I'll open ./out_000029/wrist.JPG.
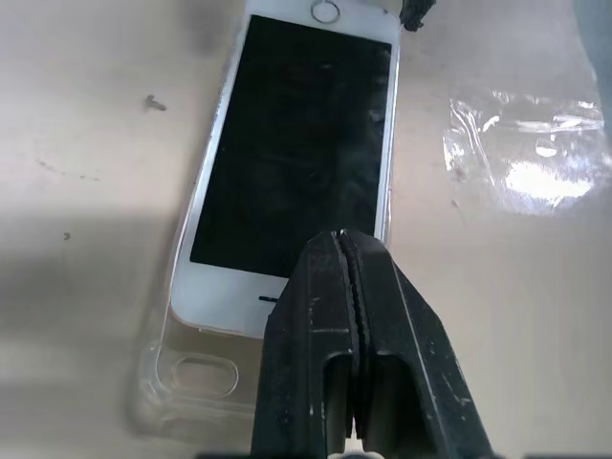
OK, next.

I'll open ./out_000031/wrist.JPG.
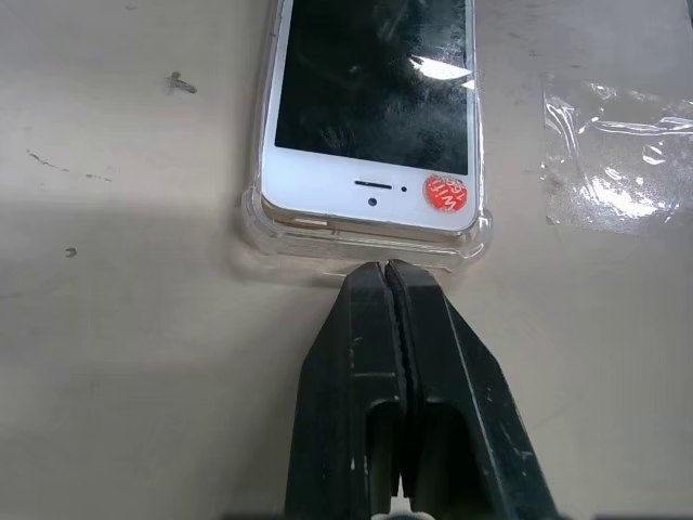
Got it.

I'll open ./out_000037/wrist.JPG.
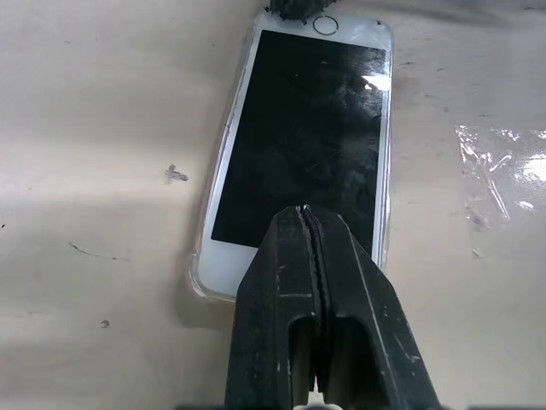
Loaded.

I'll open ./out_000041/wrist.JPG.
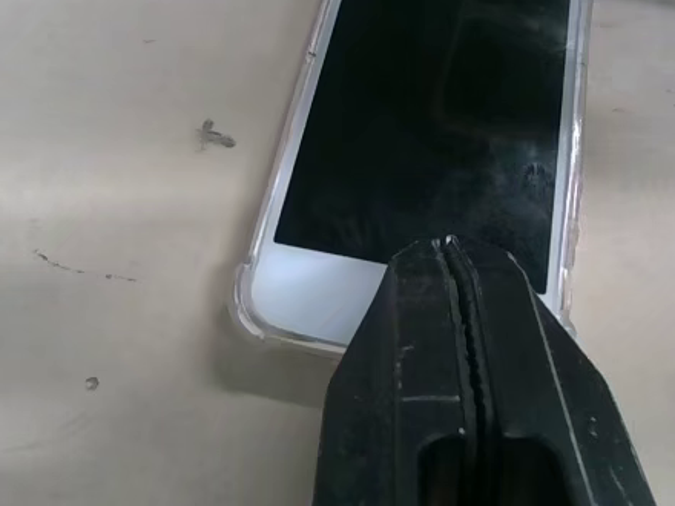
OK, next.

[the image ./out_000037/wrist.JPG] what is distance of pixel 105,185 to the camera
approx. 114 mm

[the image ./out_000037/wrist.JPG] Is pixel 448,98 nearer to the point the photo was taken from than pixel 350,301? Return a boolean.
false

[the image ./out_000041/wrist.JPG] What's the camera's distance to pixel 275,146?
approx. 118 mm

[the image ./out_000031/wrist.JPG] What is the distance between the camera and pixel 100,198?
approx. 97 mm

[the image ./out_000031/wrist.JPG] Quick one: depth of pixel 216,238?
approx. 100 mm

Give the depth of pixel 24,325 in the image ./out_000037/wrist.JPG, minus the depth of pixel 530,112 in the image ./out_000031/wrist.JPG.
-33 mm

